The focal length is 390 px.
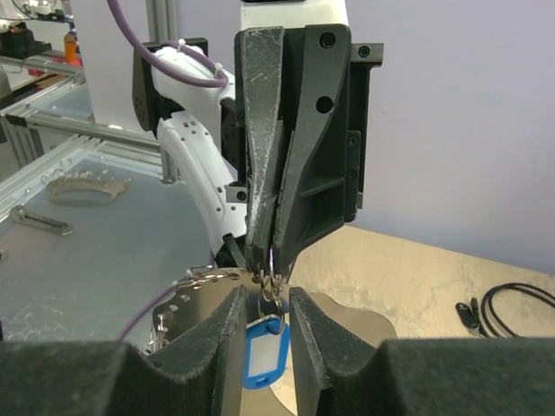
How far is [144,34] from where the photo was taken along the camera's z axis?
705 mm

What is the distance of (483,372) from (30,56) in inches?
67.05

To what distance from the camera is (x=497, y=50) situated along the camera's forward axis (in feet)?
1.817

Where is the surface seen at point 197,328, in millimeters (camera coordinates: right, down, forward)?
(-19, 29, 93)

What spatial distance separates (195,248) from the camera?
66.2 cm

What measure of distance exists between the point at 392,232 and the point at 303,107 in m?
0.636

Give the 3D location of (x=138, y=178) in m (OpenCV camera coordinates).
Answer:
(-0.290, -0.061, 0.809)

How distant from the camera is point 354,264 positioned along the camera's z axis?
675 millimetres

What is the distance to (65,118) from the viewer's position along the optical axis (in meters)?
1.061

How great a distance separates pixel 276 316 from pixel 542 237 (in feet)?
2.366

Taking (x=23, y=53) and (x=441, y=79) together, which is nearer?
(x=441, y=79)

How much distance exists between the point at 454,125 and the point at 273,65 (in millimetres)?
529

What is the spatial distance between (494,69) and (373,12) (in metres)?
0.195

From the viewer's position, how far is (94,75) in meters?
0.893

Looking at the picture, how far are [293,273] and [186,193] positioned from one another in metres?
0.285

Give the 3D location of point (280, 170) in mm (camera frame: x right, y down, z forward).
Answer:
(1, -16, 169)

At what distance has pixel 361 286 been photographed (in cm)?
63.6

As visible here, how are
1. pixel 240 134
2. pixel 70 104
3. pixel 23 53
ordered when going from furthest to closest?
pixel 23 53, pixel 70 104, pixel 240 134

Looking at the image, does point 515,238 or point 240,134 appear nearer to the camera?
point 240,134

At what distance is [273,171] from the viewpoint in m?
0.166

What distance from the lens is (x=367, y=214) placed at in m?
0.763

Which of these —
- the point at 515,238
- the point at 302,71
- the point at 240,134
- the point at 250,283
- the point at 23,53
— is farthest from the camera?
the point at 23,53

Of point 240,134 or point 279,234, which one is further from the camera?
point 240,134
